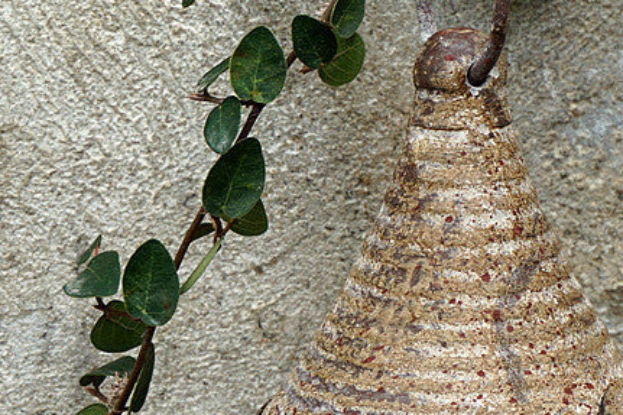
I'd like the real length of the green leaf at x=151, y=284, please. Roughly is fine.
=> around 2 cm
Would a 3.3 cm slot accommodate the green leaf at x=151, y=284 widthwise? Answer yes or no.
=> yes
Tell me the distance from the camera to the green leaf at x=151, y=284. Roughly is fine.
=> Looks like 46 cm.
